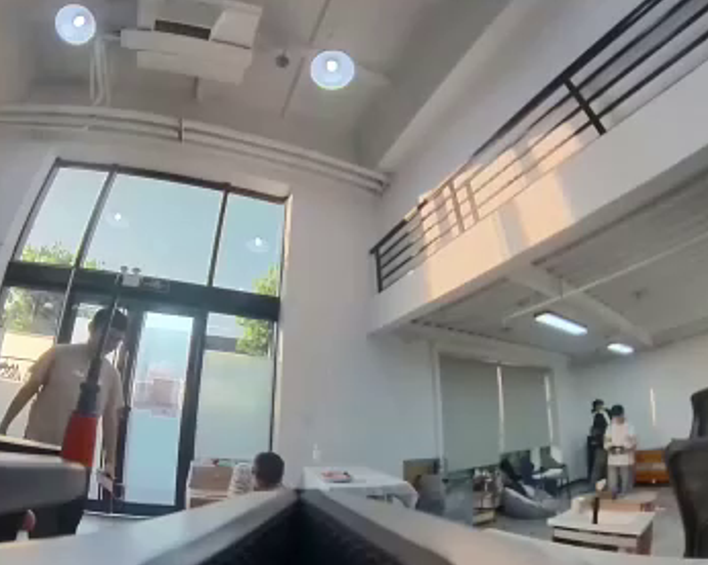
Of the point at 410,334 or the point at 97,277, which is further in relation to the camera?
the point at 410,334

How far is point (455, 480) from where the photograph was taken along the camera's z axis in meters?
3.416

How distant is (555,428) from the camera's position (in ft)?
18.417

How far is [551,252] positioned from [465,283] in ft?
3.018

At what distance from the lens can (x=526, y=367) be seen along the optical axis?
5.927 meters

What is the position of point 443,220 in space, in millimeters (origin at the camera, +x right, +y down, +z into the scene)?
(990, -703, 3472)

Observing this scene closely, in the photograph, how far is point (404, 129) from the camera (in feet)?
14.218

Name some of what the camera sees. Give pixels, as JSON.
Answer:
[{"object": "red handle", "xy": [80, 437]}]

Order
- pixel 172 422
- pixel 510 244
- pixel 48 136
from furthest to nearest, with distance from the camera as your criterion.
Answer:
pixel 48 136, pixel 172 422, pixel 510 244

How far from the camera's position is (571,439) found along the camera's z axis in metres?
5.628

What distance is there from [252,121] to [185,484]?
17.522ft

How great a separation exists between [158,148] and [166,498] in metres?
4.738

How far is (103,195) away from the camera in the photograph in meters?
3.499

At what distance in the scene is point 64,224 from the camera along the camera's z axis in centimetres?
313.0

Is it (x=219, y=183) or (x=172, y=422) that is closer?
(x=172, y=422)

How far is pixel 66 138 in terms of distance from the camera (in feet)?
10.834

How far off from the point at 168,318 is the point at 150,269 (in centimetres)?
72.1

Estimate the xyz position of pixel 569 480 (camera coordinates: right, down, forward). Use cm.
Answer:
(479.8, 392.1, 518.5)
